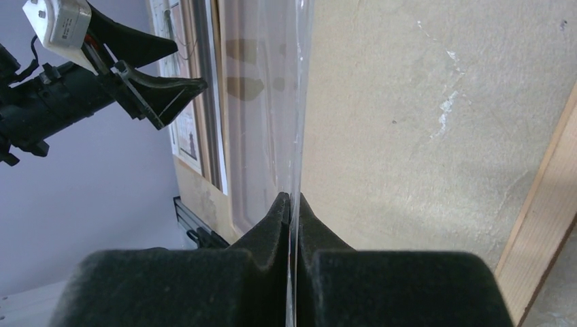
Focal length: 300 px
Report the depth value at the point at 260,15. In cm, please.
From the lens, the point at 260,15 is about 29.0cm away.
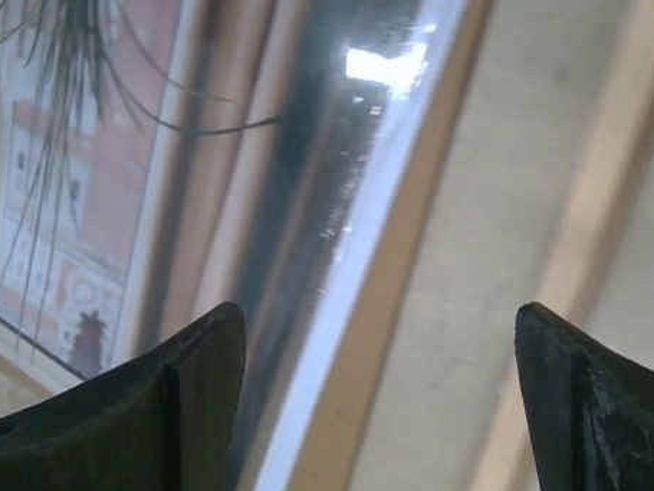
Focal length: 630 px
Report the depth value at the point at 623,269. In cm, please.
From the lens, the point at 623,269 is about 23.2cm away.
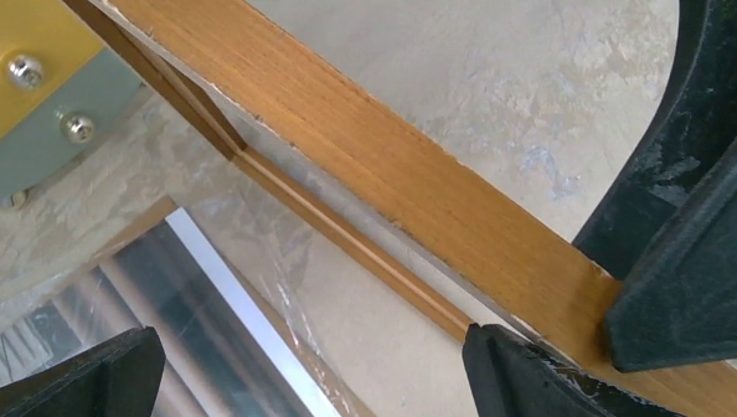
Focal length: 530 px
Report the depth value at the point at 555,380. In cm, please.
From the lens, the point at 555,380 is about 9.9cm away.
